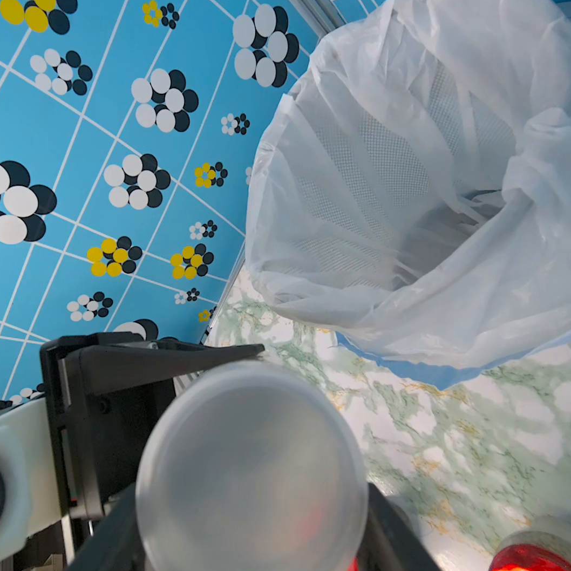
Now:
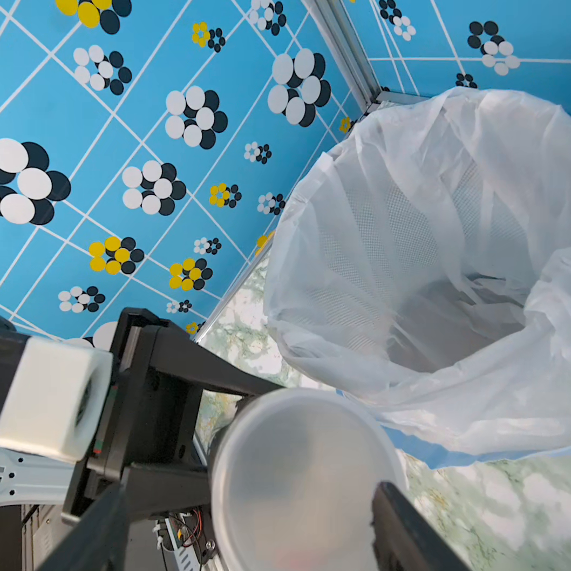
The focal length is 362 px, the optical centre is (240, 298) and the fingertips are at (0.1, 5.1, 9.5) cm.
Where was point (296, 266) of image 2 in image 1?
[274, 217]
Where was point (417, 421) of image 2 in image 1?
[423, 347]
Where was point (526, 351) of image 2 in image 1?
[509, 235]
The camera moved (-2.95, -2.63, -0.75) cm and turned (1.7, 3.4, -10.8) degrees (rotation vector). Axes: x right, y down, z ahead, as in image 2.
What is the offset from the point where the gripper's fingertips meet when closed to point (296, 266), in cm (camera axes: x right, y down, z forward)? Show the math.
Same point in image 1: (274, 217)
Lens distortion: small, but non-square pixels can throw off triangulation
Depth by eye ≈ 34.6 cm
Right of the camera ≈ 5.3 cm
Down from the camera ≈ -2.8 cm
Offset = (right, down, depth) − fingertips = (5.3, -2.8, 34.6) − (0.1, 5.1, 9.5) = (5.2, -7.9, 25.1) cm
Between the fingers? no
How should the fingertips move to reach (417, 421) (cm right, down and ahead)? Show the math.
Same point in image 1: (423, 347)
Lens distortion: small, but non-square pixels can throw off triangulation
Depth by eye ≈ 25.7 cm
Right of the camera ≈ 12.5 cm
Down from the camera ≈ 8.2 cm
Offset = (right, down, depth) − fingertips = (12.5, 8.2, 25.7) − (0.1, 5.1, 9.5) = (12.4, 3.1, 16.2) cm
Between the fingers? no
